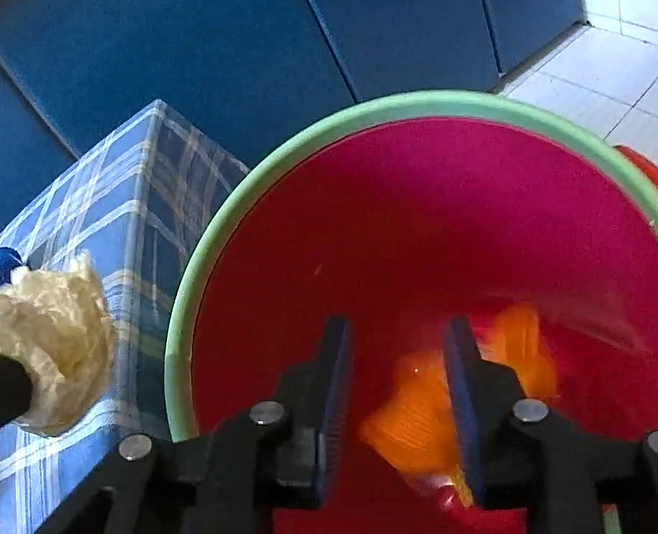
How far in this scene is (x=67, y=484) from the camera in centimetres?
16.6

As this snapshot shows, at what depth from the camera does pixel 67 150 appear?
1.987 feet

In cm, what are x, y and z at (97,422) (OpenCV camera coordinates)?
(-11.0, 7.4, 17.7)

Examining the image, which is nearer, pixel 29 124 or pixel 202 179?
pixel 202 179

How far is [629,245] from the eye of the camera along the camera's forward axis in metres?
0.178

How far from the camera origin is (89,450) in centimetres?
17.1

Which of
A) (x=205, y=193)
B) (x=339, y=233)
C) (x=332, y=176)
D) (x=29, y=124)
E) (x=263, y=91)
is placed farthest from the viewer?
(x=263, y=91)

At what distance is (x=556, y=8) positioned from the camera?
0.910 metres

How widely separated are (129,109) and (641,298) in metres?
0.699

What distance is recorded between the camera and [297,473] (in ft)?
0.239

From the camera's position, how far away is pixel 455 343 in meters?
0.105

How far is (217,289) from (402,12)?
74.0cm

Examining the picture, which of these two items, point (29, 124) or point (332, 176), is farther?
point (29, 124)

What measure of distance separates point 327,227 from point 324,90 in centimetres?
57.8

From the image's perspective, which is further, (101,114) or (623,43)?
(623,43)

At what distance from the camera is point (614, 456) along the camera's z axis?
0.065m

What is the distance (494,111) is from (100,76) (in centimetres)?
60.4

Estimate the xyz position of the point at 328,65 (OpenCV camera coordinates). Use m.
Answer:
(-0.009, -0.363, 0.745)

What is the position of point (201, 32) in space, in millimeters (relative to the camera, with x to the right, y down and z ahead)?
(-213, -357, 604)

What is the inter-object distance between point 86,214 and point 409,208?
0.814ft

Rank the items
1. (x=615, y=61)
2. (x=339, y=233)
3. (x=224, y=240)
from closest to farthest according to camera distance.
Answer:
(x=224, y=240) → (x=339, y=233) → (x=615, y=61)

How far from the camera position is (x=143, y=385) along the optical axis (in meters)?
0.197

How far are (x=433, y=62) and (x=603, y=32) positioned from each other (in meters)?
0.607
